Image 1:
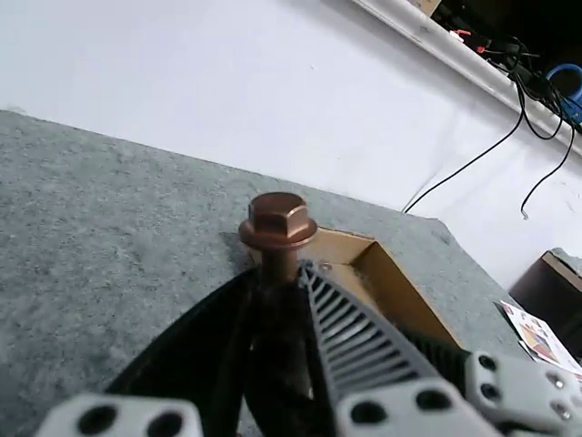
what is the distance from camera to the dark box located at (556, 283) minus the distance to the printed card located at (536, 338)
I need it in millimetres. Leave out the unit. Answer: 594
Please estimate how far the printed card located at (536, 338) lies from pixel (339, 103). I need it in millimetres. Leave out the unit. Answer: 414
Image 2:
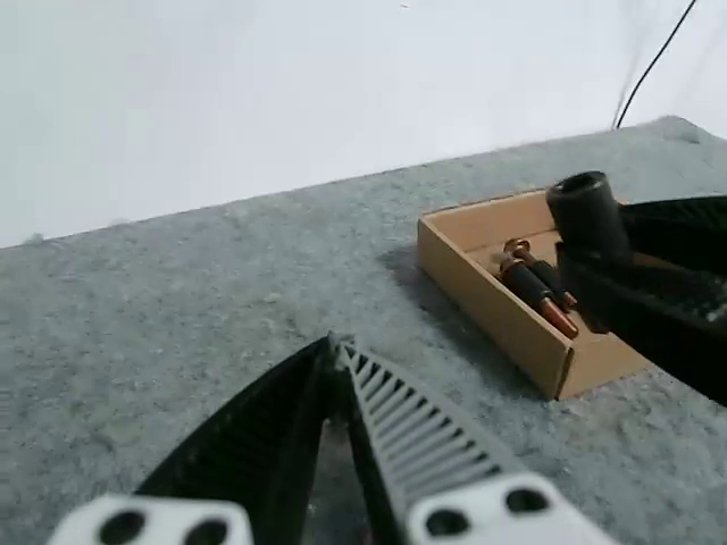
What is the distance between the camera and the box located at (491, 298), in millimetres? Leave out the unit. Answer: 295
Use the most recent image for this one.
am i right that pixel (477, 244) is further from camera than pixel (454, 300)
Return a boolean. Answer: true
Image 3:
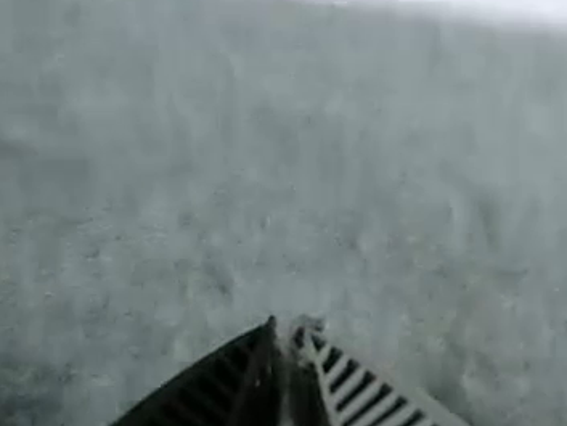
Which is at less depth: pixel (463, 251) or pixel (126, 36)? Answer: pixel (463, 251)
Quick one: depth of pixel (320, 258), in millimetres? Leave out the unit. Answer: 261
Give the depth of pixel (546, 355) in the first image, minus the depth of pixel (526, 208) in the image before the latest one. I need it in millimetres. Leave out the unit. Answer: 132
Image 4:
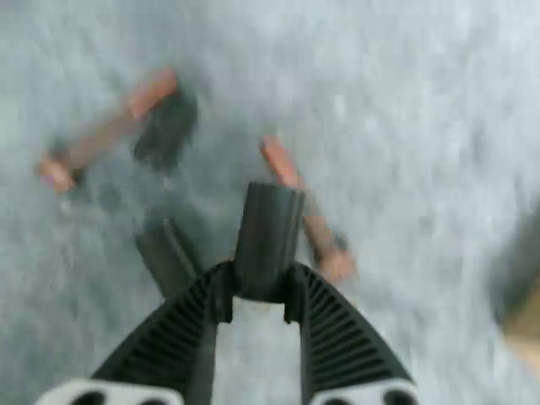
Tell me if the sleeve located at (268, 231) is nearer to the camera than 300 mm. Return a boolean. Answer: true
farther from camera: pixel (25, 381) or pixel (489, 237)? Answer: pixel (489, 237)
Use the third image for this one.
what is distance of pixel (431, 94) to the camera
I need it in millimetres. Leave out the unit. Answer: 340
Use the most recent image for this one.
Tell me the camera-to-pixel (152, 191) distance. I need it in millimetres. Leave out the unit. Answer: 165
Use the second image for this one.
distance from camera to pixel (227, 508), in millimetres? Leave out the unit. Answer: 77
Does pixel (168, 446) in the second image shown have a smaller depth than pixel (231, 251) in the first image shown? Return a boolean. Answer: true
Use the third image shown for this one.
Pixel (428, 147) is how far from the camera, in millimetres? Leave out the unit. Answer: 312
